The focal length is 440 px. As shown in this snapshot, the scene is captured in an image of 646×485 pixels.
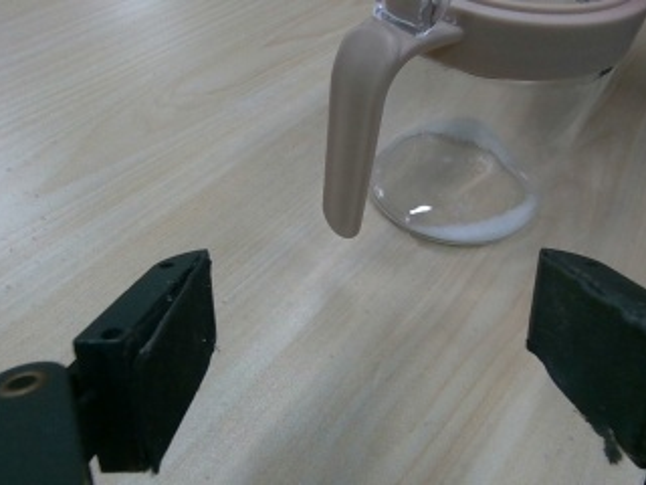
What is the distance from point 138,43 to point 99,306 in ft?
0.627

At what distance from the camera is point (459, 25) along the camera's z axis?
4.38 inches

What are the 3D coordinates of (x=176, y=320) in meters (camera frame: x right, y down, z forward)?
(-0.026, 0.014, 0.078)

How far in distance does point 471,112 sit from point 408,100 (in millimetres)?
35

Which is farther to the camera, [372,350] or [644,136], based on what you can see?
[644,136]

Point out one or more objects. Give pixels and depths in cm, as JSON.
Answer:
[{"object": "jug", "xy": [475, 130], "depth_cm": 22.6}]

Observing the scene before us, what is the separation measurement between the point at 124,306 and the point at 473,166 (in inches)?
6.99

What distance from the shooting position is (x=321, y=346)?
0.500 feet

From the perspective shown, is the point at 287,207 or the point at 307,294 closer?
the point at 307,294

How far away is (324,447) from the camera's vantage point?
0.433ft

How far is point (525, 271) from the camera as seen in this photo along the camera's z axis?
0.563 ft

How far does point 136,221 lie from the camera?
0.187 meters

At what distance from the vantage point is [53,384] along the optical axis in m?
0.063

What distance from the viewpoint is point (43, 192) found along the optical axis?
7.71 inches

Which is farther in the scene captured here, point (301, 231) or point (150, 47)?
point (150, 47)

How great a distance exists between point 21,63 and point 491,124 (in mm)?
271

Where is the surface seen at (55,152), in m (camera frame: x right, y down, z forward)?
(-0.127, -0.043, 0.213)

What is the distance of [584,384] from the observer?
7.8 centimetres
